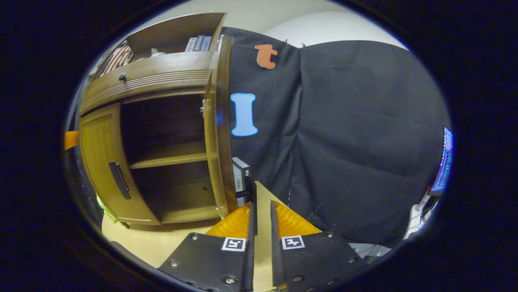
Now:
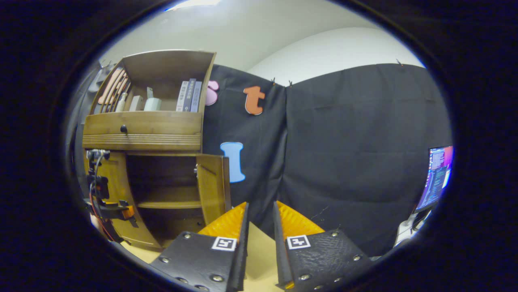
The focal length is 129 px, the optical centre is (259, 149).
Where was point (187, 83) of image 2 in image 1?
[196, 38]
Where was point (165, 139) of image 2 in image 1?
[168, 76]
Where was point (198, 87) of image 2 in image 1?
[207, 40]
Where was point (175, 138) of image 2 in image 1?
[180, 74]
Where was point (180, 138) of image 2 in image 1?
[187, 74]
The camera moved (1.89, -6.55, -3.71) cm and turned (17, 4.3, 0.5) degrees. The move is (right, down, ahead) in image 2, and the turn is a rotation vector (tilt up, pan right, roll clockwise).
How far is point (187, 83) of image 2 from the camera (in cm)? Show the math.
Match in image 1: (196, 38)
Lens distortion: too large to triangulate
Depth: about 35.0 cm
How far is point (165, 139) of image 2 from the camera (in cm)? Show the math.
Match in image 1: (168, 76)
Lens distortion: too large to triangulate
Depth: about 19.7 cm
